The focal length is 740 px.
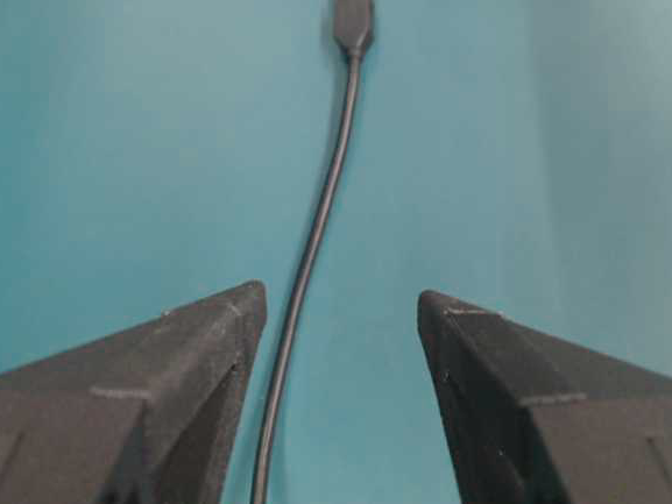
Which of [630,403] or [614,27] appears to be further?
[614,27]

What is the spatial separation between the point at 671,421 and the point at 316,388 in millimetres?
216

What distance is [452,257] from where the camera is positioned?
301mm

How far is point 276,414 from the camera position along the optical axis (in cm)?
27.7

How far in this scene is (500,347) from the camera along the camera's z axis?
0.331 ft

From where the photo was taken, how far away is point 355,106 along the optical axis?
1.085ft

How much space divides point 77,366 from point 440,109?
0.863 feet

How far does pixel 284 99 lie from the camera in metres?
0.336

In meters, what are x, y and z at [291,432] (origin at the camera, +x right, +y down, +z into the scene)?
(-0.017, 0.068, 0.279)

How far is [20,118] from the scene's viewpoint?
1.122ft

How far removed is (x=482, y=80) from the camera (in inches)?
13.05

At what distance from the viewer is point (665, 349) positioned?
0.281 metres

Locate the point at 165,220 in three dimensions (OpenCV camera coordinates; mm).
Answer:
(-73, -13, 317)

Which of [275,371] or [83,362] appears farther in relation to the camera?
[275,371]

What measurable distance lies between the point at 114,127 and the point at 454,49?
159mm

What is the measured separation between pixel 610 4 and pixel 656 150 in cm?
7.6

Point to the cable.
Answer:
(313,238)
